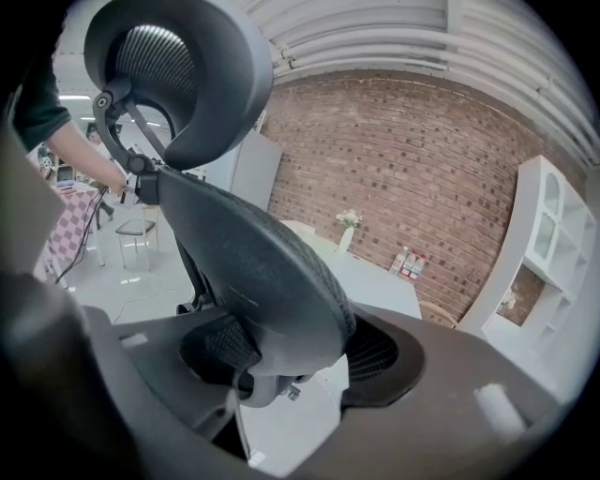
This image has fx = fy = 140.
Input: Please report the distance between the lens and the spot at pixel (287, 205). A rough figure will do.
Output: About 1517 mm from the camera.
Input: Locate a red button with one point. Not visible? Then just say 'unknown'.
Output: unknown
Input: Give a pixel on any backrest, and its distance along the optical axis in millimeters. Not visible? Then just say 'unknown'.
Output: (253, 272), 63 mm
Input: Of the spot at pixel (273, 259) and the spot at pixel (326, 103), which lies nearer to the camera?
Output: The spot at pixel (273, 259) is closer to the camera.
